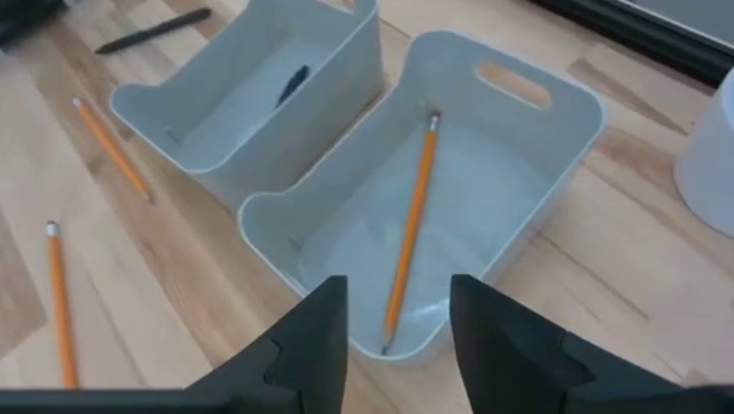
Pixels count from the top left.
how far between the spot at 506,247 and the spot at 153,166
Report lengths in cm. 32.9 centimeters.
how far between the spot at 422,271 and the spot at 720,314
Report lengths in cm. 17.6 centimeters.
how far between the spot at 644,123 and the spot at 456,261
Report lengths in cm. 17.4 centimeters.
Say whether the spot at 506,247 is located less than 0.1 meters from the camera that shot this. No.
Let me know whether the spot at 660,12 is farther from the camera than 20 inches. No.
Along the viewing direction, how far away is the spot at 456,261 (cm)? 31.8 centimeters.
